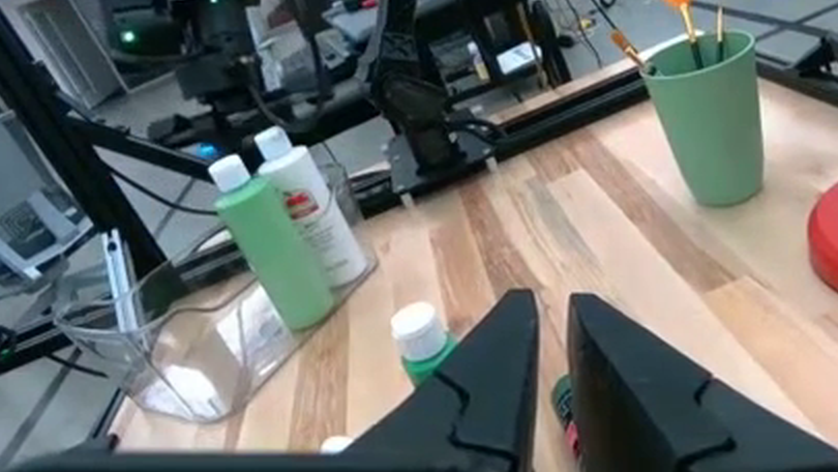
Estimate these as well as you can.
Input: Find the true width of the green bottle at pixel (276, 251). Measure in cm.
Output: around 4.9 cm
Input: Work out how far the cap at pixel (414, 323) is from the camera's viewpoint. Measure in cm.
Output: around 37.8 cm
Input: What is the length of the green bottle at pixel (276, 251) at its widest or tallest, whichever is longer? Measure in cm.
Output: around 17.0 cm
